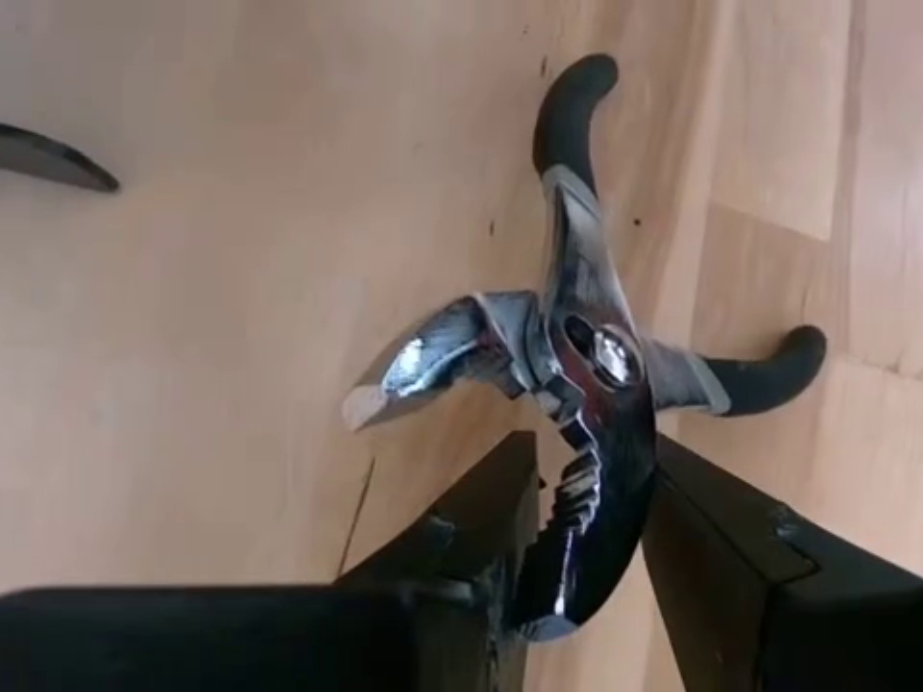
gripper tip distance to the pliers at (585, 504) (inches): 1.0
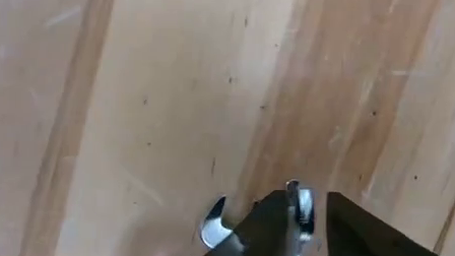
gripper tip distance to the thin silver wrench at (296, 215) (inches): 0.3
